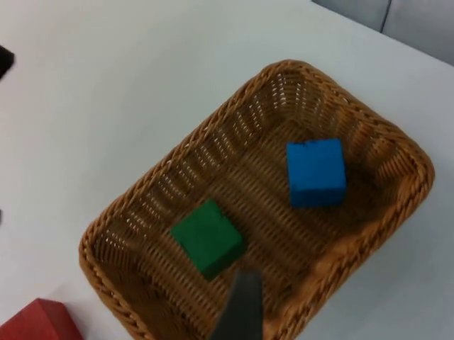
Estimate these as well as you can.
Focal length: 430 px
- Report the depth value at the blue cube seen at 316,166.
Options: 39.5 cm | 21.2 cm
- 39.5 cm
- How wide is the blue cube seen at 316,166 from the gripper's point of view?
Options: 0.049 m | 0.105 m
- 0.049 m
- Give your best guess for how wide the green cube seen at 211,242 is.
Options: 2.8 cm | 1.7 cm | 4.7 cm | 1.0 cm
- 4.7 cm
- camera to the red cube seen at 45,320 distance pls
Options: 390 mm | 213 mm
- 390 mm
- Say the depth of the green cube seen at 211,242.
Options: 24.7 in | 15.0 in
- 15.0 in
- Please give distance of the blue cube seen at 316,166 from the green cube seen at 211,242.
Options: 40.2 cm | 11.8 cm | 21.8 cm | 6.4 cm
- 11.8 cm
